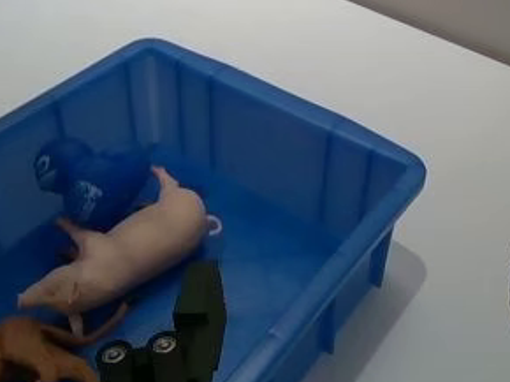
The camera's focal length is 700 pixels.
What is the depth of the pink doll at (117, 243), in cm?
31.6
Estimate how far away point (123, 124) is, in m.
0.386
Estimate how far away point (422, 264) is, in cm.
37.0
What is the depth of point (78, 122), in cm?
35.4
